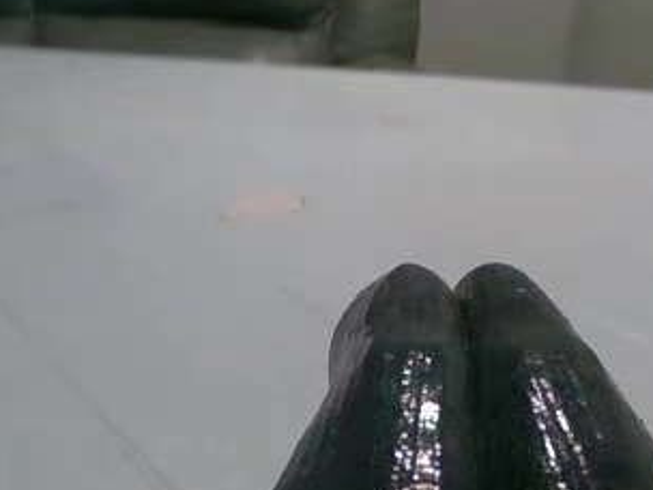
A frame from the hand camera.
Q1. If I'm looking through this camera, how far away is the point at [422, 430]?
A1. The depth of the point at [422, 430] is 65 millimeters.

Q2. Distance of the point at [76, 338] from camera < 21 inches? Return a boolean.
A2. true

